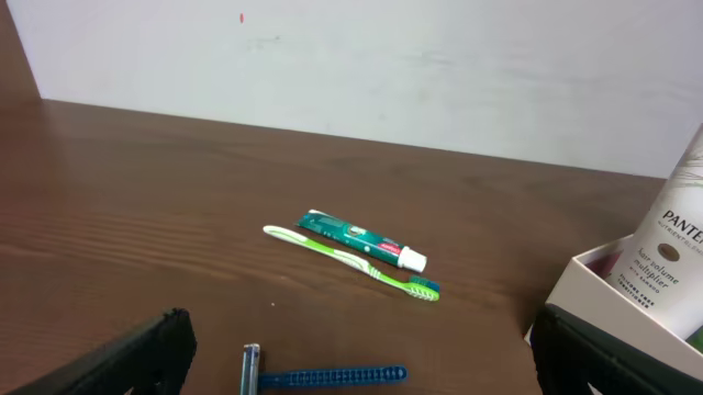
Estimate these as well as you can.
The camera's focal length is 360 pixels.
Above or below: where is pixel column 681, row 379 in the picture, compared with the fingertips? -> below
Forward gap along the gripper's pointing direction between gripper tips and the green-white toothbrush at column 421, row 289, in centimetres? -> 18.4 cm
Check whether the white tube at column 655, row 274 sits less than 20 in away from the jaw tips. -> yes
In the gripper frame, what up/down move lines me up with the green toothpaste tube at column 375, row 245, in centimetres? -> down by 12.5 cm
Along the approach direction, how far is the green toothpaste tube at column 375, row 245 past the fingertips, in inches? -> 8.9 in
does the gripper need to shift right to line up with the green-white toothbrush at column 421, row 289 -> yes
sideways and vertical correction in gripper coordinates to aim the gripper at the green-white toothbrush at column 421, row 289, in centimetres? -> right by 6.1 cm, down by 14.4 cm
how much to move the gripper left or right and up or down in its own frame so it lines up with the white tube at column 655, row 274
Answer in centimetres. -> right by 18.4 cm, down by 6.4 cm
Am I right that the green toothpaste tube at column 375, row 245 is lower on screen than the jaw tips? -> no
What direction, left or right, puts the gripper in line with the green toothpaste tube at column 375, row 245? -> right
